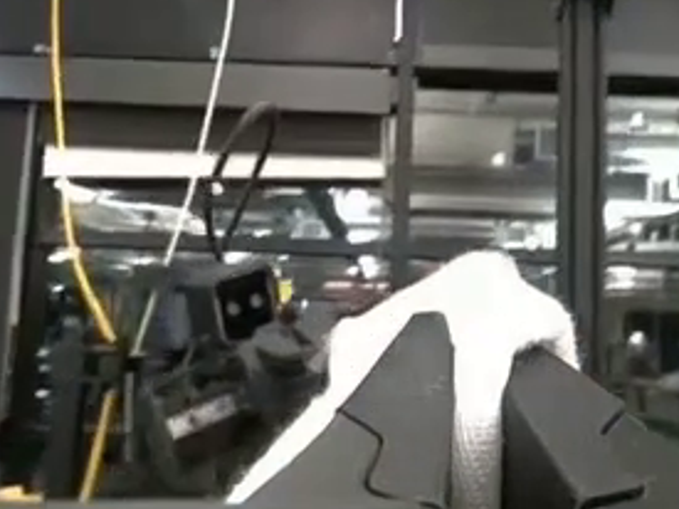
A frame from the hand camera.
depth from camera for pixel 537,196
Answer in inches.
Around 142.4 in

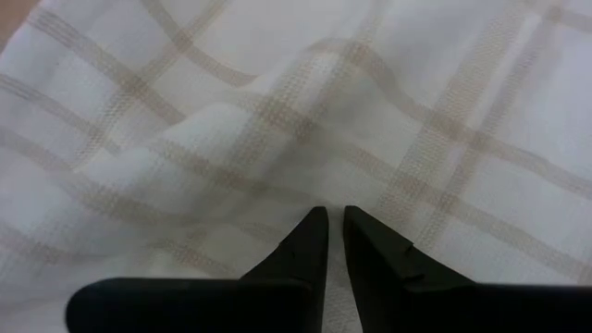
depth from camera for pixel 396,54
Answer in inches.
Around 4.5 in

